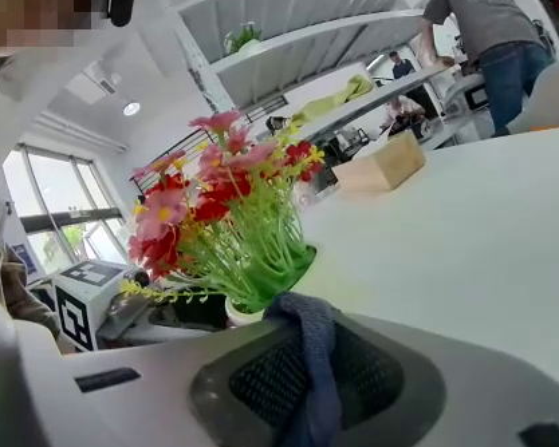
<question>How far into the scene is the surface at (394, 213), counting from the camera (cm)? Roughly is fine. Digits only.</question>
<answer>27</answer>
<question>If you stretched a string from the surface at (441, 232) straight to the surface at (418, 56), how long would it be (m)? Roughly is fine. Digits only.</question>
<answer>2.32</answer>
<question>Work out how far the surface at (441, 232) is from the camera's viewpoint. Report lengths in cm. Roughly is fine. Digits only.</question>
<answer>17</answer>
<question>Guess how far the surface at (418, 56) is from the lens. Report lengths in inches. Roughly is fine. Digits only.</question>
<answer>52</answer>
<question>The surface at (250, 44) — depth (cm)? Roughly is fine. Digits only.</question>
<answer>76</answer>
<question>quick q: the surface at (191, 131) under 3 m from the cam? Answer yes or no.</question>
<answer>no</answer>
